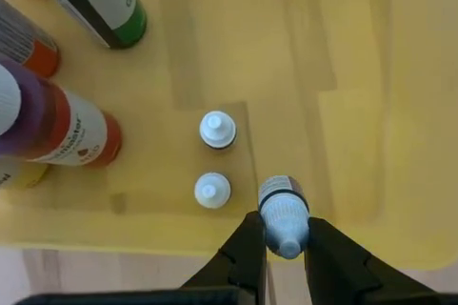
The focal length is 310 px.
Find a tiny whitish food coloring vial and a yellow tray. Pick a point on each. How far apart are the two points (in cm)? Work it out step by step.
Tiny whitish food coloring vial: at (212, 186), depth: about 14.7 cm
Yellow tray: at (339, 76), depth: about 19.3 cm
Offset in the image plane: about 9.8 cm
Depth offset = 19.3 - 14.7 = 4.6 cm
Straight-line distance = sqrt(offset in the image plane^2 + depth offset^2) = sqrt(9.8^2 + 4.6^2) = 10.8 cm
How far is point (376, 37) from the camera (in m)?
0.196
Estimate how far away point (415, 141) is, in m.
0.194
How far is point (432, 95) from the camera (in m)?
0.196
